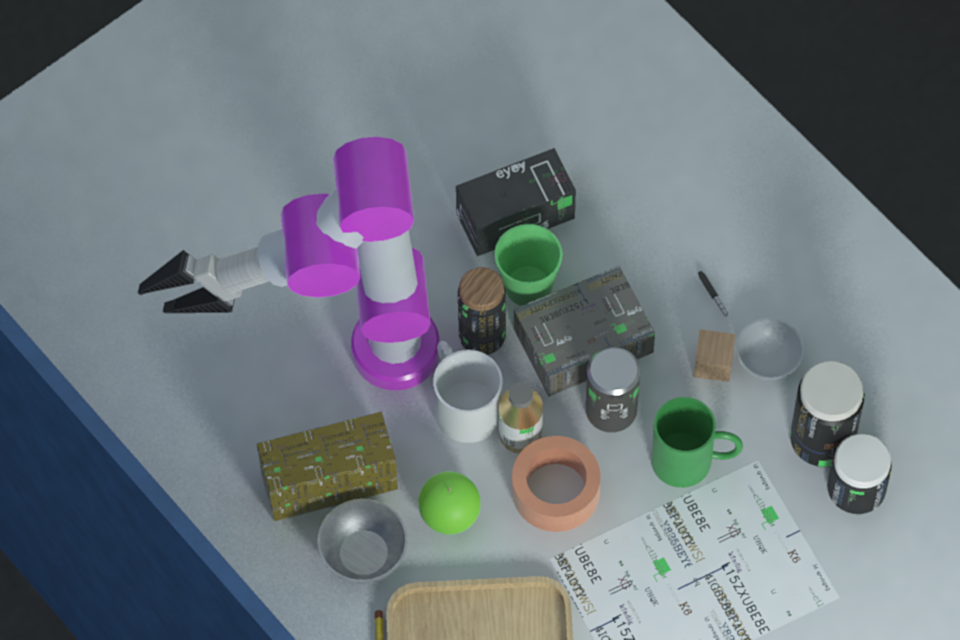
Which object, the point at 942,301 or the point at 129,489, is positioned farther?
the point at 942,301

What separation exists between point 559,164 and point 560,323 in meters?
0.220

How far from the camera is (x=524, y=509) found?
4.398 meters

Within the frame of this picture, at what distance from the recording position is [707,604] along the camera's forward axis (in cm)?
437.3

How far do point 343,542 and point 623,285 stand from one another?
48.8 centimetres

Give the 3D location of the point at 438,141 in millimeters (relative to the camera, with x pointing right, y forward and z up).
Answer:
(-55, 4667, 236)

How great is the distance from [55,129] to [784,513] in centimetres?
109.8

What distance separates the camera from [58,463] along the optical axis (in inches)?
169.91

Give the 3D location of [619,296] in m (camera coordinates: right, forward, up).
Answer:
(0.178, 4.497, 0.030)

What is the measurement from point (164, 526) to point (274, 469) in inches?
14.31

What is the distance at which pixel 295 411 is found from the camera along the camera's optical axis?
4.495m

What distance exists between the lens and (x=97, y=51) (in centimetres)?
473.3

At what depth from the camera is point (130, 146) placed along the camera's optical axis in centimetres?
466.8

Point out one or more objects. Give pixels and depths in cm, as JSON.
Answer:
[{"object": "plug", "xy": [712, 291], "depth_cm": 455.5}]

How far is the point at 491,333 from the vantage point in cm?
446.9

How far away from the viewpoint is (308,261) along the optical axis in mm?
4115
